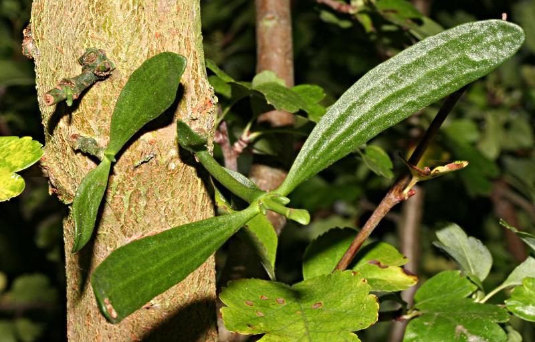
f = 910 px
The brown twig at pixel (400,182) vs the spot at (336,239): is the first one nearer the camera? yes
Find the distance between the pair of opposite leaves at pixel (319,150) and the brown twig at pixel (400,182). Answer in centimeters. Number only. 2.9
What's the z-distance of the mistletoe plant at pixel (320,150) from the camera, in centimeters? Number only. 18.5
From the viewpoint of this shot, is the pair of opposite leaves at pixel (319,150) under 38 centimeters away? yes
